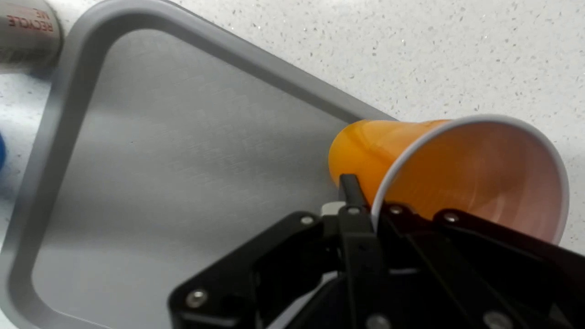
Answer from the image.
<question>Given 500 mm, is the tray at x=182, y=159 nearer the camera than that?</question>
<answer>yes</answer>
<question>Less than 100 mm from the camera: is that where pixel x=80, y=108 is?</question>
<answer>no</answer>
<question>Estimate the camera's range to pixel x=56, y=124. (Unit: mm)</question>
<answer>Roughly 239 mm from the viewpoint.</answer>
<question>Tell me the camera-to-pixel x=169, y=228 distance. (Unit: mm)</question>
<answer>Somewhere near 284 mm.</answer>
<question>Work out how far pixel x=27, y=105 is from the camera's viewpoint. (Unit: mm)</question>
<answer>249 mm from the camera.</answer>
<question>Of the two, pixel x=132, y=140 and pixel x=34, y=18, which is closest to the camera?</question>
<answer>Pixel x=34, y=18 is nearer the lens.</answer>
